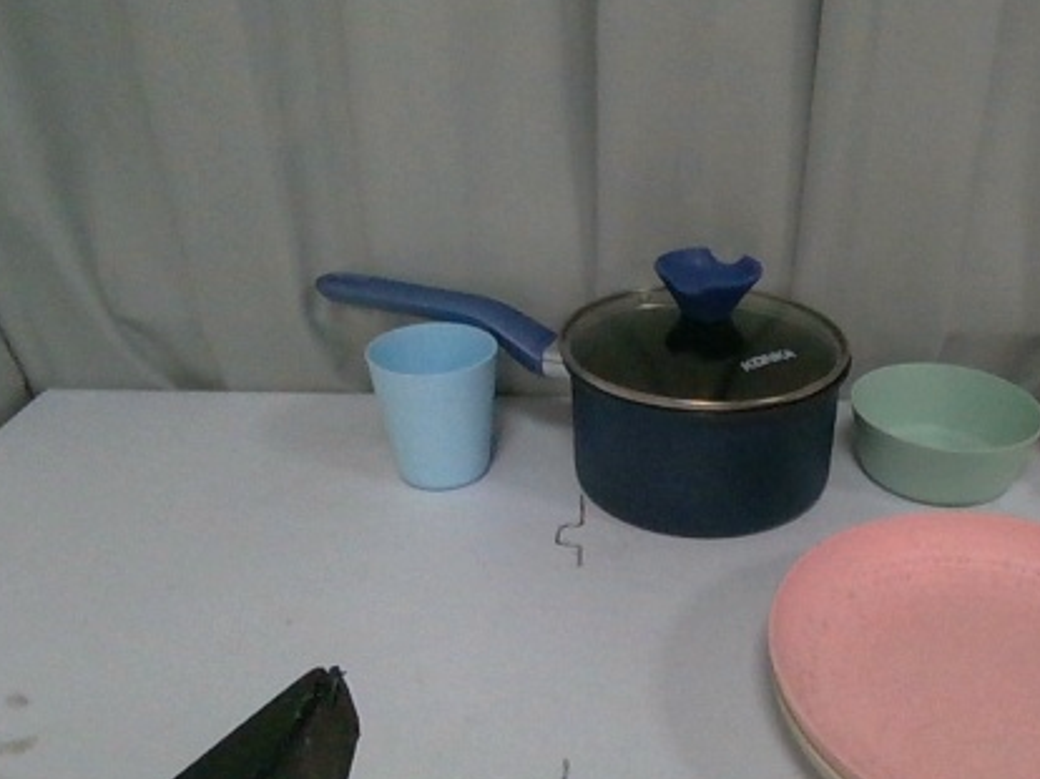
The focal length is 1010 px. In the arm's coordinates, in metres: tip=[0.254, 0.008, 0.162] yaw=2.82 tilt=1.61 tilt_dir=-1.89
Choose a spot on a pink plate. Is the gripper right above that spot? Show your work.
Pink plate: at (1016, 679)
Where the gripper would land: below the image
Error right in the image ≈ 0.170 m
Error up in the image ≈ 0.286 m
Image right, in the arm's axes = (cos(yaw), sin(yaw)) = (cos(2.82), sin(2.82)) = (-0.949, 0.316)
Image up, in the arm's axes = (-sin(yaw), cos(yaw)) = (-0.316, -0.949)
Move = error right × image right + error up × image up = 0.170 × (-0.949, 0.316) + 0.286 × (-0.316, -0.949) = (-0.252, -0.218) m
New position = tip + move = (0.254, 0.008) + (-0.252, -0.218) = (0.002, -0.210) m
Distance to move = √((-0.252)² + (-0.218)²) = 0.333 m
Lined up (within 0.02 m)? 0.333 ≥ 0.02, so no
